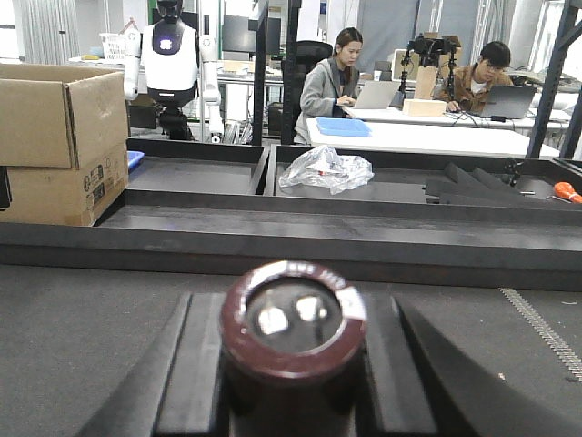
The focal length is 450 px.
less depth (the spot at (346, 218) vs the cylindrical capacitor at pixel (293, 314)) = The cylindrical capacitor at pixel (293, 314)
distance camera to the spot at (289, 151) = 64.8 inches
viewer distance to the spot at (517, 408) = 2.9 inches
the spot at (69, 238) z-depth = 28.3 inches
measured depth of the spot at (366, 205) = 39.6 inches
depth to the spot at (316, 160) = 59.3 inches
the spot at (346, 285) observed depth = 3.6 inches
